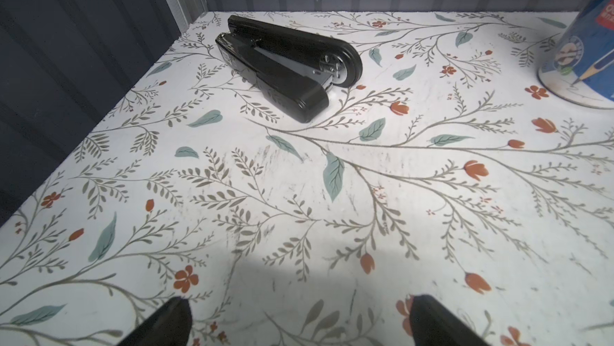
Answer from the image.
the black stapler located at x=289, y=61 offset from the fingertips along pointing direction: 182mm
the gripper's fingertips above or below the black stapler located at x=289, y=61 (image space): below
